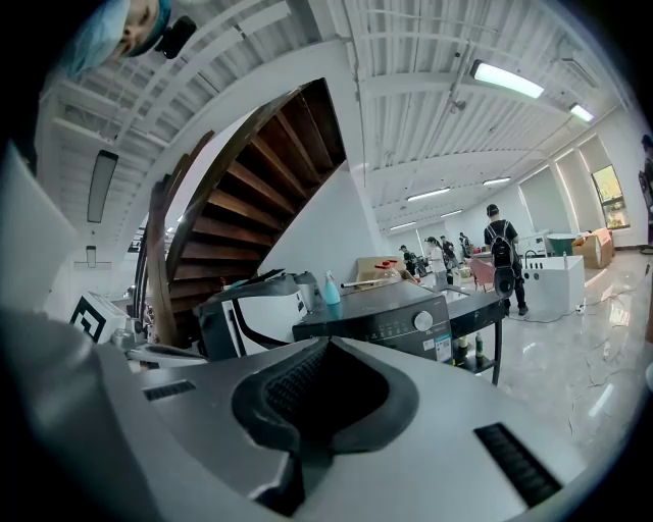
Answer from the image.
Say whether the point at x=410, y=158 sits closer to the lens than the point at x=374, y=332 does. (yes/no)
no
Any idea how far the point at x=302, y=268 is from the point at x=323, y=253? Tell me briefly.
Estimated: 35 cm.
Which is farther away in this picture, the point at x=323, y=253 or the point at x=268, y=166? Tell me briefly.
The point at x=323, y=253 is further.
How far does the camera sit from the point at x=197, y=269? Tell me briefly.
I'd say 133 cm.
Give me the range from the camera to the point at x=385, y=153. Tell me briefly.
The point at x=385, y=153 sits about 207 cm away.
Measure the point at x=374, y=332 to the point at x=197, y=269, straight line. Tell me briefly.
About 176 cm, straight-line.
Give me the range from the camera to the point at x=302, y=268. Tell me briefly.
The depth is 204 cm.
